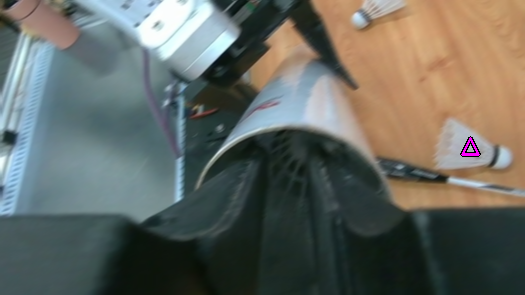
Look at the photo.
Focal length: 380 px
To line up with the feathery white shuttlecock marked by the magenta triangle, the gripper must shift right.
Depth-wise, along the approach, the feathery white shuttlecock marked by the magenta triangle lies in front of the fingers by 154 mm.
